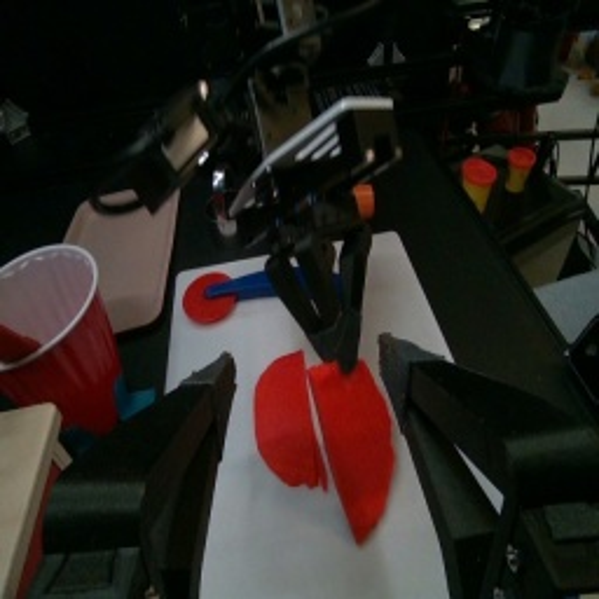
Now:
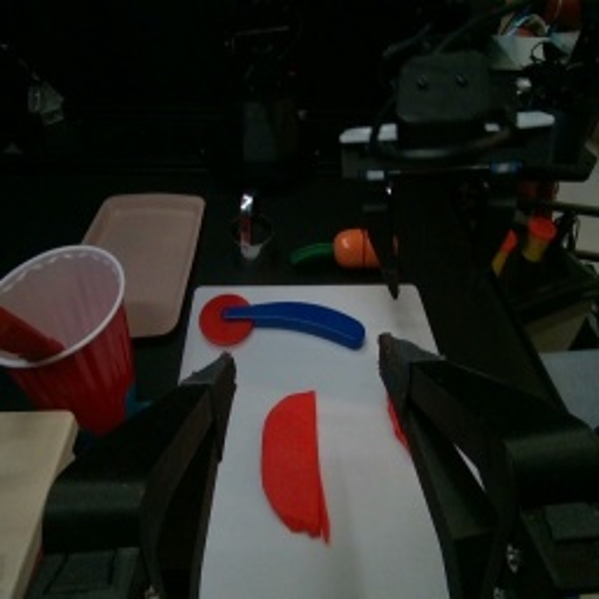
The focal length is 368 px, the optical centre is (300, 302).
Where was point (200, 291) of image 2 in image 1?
[181, 276]
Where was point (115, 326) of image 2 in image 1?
[95, 319]
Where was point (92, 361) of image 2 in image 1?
[72, 354]
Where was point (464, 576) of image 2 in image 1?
on the gripper
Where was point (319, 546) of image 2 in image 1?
[318, 495]
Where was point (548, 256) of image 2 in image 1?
[531, 184]
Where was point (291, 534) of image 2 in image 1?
[289, 488]
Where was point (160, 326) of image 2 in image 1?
[144, 316]
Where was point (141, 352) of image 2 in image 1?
[128, 344]
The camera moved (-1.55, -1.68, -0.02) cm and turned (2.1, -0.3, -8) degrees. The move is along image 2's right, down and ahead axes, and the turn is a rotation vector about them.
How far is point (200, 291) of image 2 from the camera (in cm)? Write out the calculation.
Match in image 1: (181, 276)
Lens distortion: small, but non-square pixels can throw off triangulation
Depth by eye ≈ 43.9 cm
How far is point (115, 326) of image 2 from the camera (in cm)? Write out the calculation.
Match in image 1: (95, 319)
Lens distortion: small
Without the rotation = (95, 319) rotated by (-2.1, 0.3, 8) degrees = (96, 304)
Parallax in y = 304 - 326 = -22 px
Pixels from centre = 304 - 302 = 2 px
Depth = (focal length × move down - pixels from centre × move ahead) / parallax = (368 × (-1.68) - 2 × (-0.02)) / (-22) = (-618.24 - (-0.04)) / (-22) = -618.2 / (-22) = 28.1 cm
